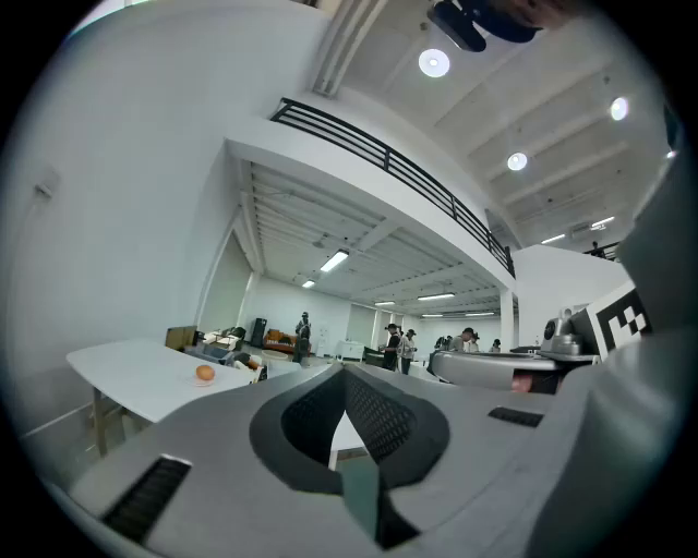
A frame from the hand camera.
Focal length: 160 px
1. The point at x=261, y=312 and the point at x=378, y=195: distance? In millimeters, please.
5732 mm
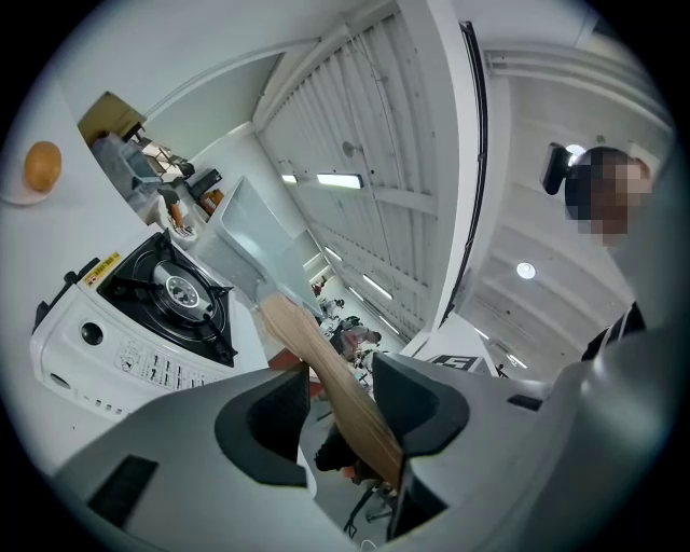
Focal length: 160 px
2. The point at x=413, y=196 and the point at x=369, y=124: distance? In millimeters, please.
1027 mm
